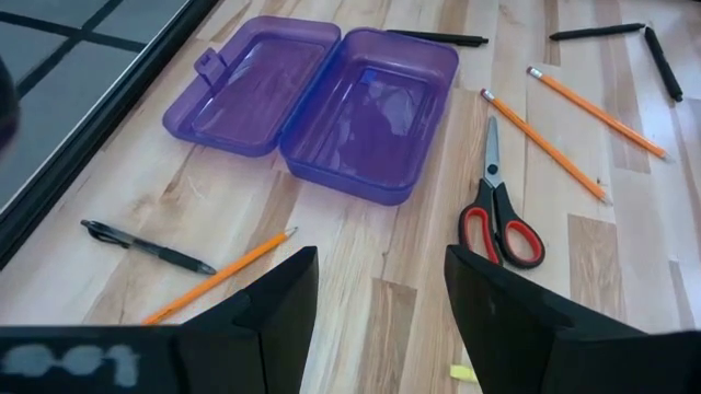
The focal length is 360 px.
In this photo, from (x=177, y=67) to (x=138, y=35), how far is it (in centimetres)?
174.1

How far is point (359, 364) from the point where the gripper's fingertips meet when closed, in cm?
20.0

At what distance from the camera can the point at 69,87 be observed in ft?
5.235

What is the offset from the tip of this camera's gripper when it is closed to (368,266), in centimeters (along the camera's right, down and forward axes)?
(0.4, 4.0, 20.8)

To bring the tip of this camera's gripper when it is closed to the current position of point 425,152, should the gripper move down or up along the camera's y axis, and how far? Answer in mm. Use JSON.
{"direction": "up", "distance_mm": 67}

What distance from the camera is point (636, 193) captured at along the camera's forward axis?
1.191 feet

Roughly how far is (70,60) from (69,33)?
225 millimetres

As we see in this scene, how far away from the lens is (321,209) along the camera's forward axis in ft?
1.133

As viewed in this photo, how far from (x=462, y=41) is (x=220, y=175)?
35.9cm

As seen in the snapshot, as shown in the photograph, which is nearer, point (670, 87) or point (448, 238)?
point (448, 238)

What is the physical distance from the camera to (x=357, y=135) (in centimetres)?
39.2

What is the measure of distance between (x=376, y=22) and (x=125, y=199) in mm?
391

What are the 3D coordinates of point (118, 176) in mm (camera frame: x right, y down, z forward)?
(-240, -24, 360)

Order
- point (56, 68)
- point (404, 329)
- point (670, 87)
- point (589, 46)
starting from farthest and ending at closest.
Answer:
point (56, 68) > point (589, 46) > point (670, 87) > point (404, 329)

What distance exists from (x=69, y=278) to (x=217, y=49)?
318mm

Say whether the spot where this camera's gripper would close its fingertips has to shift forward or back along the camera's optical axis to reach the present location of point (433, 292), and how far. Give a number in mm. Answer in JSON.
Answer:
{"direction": "forward", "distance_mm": 197}

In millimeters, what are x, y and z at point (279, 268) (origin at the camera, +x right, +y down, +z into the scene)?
(-18, 17, 88)

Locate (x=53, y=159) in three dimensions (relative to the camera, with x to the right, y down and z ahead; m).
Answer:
(-0.304, -0.042, 0.356)

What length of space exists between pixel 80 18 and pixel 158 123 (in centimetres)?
210.3

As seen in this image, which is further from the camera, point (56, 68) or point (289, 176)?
point (56, 68)

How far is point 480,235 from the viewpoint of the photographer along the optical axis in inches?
13.11

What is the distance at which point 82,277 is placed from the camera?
30.6 cm

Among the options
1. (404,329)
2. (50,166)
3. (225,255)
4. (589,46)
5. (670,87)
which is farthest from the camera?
(589,46)

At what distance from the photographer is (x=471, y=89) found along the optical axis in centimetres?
43.5

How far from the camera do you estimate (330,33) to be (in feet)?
1.453

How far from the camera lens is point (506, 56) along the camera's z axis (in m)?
0.469

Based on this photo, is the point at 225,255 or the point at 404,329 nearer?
the point at 404,329
